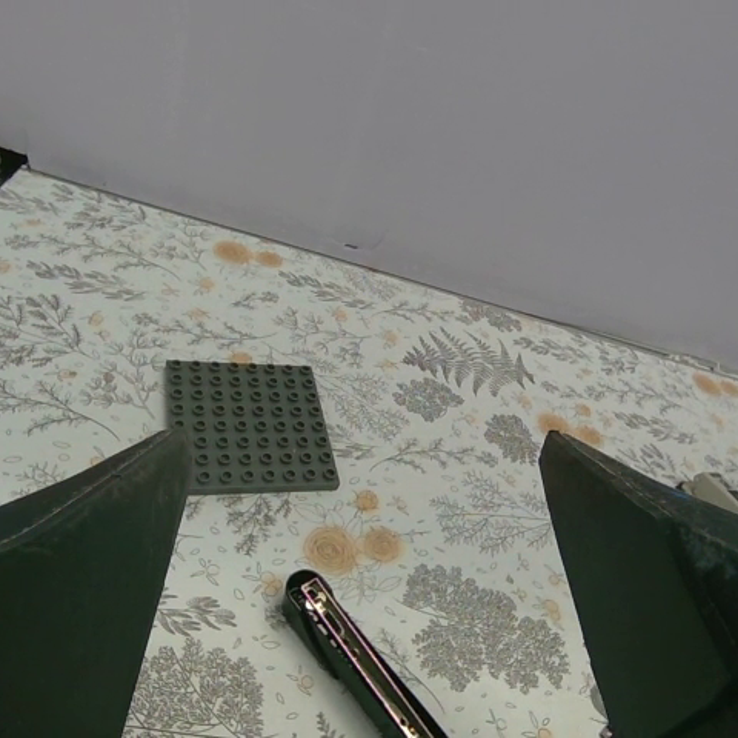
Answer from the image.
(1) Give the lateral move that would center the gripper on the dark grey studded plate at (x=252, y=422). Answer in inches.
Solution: 3.8 inches left
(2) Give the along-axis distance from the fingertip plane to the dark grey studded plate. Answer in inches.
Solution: approximately 7.8 inches
